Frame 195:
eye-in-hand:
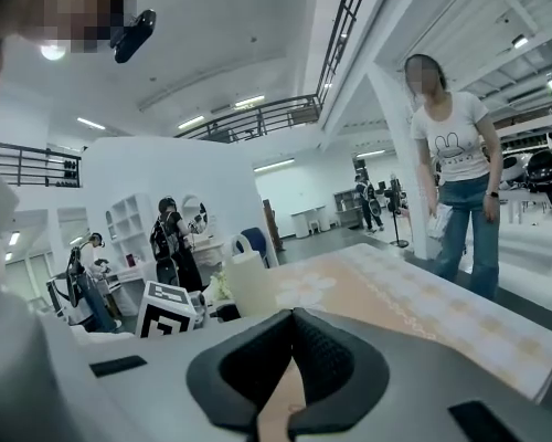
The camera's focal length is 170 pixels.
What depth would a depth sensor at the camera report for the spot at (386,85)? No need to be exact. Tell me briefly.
Its depth is about 1.3 meters.
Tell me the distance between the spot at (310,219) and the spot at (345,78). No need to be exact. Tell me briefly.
I'd say 3.7 meters.
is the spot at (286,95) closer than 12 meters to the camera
Yes
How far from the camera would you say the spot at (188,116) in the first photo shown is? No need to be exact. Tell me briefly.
Estimated at 6.1 meters.
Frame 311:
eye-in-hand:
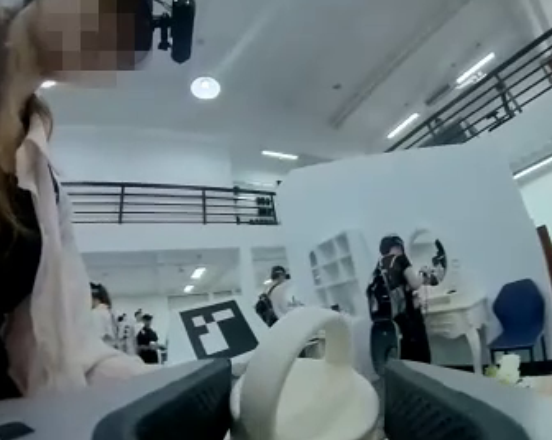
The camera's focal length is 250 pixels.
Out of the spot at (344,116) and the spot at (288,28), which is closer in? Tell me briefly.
The spot at (288,28) is closer to the camera.
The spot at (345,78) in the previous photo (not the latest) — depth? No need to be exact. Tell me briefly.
Depth: 2.0 meters.
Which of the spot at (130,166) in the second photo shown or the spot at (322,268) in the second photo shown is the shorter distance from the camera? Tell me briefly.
the spot at (322,268) in the second photo shown
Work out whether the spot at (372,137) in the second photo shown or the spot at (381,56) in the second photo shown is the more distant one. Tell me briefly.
The spot at (372,137) in the second photo shown, I'd say.
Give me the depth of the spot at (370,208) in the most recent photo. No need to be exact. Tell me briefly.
The spot at (370,208) in the most recent photo sits about 3.1 meters away.
